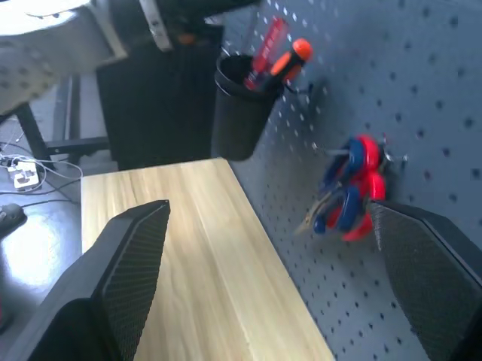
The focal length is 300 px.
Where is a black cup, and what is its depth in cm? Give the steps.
Pixel: (243, 131)
Opposite edges: (245, 158), (249, 55)
Size in pixels = sqrt((249 - 245)^2 + (158 - 55)^2) = 103 px
True size: about 12.7 cm
Distance from the camera = focal length * true size / size in pixels = 300 * 12.7 / 103 = 37.0 cm
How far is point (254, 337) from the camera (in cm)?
38.3
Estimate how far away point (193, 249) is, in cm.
47.1
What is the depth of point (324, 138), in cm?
32.7
